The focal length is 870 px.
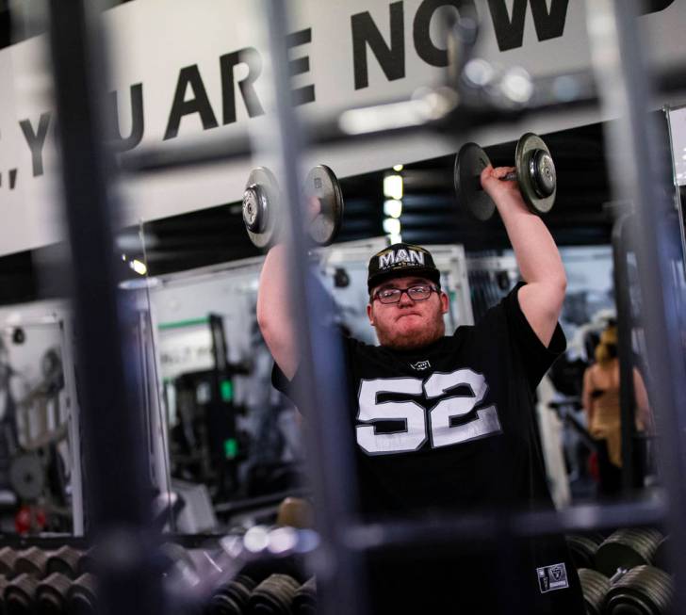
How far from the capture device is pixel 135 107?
3523 millimetres

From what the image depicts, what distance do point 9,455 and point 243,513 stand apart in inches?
69.8

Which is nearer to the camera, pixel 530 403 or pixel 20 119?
pixel 530 403

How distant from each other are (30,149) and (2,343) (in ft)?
12.4

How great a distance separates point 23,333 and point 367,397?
14.3ft

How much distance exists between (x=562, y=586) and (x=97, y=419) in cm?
136

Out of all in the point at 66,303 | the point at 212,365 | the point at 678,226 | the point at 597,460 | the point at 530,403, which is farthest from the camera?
the point at 212,365

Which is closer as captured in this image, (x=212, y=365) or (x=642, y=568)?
(x=642, y=568)

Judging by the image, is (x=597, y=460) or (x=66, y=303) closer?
(x=66, y=303)

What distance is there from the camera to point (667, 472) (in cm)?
78

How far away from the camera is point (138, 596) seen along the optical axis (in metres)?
0.76

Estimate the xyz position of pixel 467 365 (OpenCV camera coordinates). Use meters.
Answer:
(0.28, 0.13, 1.94)

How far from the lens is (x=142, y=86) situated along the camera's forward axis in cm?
362

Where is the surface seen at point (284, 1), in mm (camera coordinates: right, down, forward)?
(-58, -302, 857)

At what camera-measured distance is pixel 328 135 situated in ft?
4.03

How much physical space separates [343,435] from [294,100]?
35 cm

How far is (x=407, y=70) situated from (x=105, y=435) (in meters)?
2.55

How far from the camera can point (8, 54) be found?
387 cm

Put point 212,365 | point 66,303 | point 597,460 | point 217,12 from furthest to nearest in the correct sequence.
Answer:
point 212,365 > point 597,460 > point 217,12 > point 66,303

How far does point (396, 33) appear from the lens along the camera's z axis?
3.12m

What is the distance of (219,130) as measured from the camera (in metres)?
3.46

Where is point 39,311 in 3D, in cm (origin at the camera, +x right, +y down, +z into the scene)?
(-191, 2, 546)

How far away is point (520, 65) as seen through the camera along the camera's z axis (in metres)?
2.89
